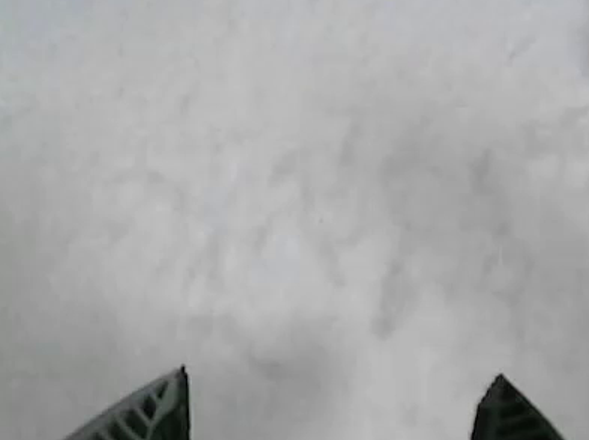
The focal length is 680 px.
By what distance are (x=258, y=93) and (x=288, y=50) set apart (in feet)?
0.051

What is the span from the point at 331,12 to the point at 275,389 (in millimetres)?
104

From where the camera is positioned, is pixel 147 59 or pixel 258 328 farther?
pixel 147 59

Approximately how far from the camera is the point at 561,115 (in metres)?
0.179

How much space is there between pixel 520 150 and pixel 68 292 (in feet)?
0.383

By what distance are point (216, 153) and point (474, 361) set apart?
80 mm

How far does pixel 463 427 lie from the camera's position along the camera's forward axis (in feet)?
0.497

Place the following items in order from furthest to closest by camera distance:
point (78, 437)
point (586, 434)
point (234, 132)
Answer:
point (234, 132) > point (586, 434) > point (78, 437)

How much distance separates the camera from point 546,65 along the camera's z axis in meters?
0.185

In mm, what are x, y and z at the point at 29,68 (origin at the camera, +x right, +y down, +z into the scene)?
(-75, -43, 188)

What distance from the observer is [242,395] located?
15.3cm

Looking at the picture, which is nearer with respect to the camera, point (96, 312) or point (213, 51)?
point (96, 312)

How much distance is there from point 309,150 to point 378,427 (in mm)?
70

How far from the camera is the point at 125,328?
0.523ft

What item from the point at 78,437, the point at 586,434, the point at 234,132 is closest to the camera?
the point at 78,437

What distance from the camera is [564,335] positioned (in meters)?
0.159

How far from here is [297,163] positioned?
176 mm

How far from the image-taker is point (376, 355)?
0.157 metres

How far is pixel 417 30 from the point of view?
0.190 meters

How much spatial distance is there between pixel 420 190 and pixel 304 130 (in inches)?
1.30

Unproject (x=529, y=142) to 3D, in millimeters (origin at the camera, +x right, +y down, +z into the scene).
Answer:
(57, -19, 177)

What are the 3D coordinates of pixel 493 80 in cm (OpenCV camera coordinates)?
(5.0, -3.5, 18.4)
